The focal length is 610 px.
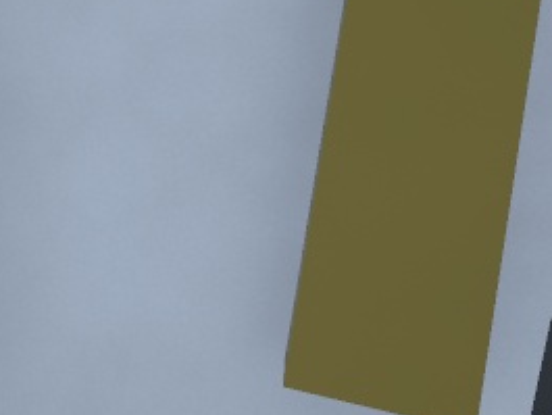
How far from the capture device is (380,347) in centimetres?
11.3

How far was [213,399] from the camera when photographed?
0.134 meters

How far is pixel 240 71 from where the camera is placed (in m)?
0.131

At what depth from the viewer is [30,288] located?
0.134m

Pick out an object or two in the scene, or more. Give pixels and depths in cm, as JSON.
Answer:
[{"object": "block", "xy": [417, 167], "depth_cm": 11.2}]

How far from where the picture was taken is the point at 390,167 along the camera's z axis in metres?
0.112

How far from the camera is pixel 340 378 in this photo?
0.114m

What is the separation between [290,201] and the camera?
0.132 m
